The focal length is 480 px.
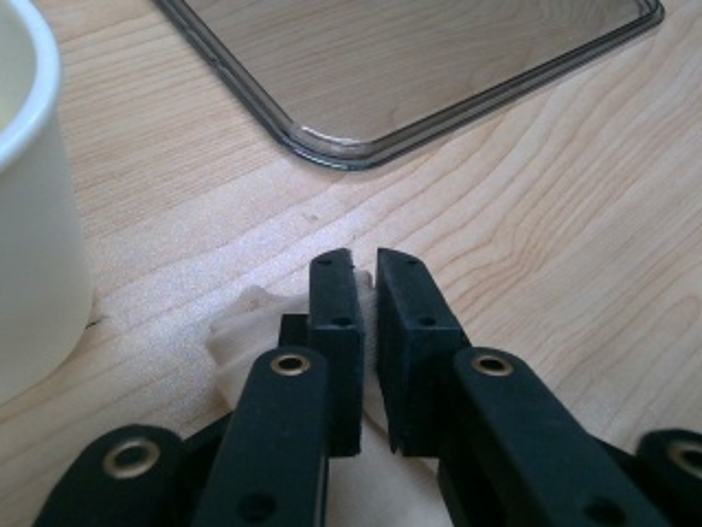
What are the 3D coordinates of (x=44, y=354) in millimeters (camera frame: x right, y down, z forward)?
(-67, 20, 98)

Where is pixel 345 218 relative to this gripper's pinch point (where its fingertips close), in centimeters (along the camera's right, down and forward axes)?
(-0.4, -2.2, 4.8)

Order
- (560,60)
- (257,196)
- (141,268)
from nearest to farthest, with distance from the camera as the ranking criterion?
(141,268) < (257,196) < (560,60)

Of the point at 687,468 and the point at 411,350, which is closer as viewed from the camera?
the point at 687,468

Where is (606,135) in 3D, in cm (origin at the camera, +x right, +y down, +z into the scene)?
(12.1, -6.1, 23.4)

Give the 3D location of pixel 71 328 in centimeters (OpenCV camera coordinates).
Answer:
(-6.2, 1.4, 10.1)

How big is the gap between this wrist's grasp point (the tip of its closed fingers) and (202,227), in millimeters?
59

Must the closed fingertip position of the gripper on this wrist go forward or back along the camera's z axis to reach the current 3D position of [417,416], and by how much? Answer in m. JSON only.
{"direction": "back", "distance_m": 0.035}

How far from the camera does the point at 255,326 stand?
0.379ft

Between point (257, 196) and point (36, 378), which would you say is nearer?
point (36, 378)

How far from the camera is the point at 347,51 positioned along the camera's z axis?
207 mm

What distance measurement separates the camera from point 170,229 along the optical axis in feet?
0.455

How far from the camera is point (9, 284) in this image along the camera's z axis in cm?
7.0

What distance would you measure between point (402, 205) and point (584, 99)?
0.443 ft

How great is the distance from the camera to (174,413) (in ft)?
0.376

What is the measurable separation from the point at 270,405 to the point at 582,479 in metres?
0.036

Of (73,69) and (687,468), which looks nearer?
(687,468)

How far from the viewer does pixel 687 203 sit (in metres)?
0.227

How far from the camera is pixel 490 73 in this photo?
230mm

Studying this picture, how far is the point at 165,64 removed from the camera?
6.75 inches

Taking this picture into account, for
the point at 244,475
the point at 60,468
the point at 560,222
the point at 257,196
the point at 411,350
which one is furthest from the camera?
the point at 560,222

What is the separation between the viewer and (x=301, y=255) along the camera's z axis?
0.488 feet

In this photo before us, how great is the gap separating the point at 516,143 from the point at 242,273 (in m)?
0.137

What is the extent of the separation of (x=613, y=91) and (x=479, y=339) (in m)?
0.181

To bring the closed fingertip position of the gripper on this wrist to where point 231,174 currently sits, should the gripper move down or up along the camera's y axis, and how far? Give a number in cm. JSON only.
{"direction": "up", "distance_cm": 3.6}

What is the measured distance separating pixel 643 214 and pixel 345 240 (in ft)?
0.457

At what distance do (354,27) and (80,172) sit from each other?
0.140 meters
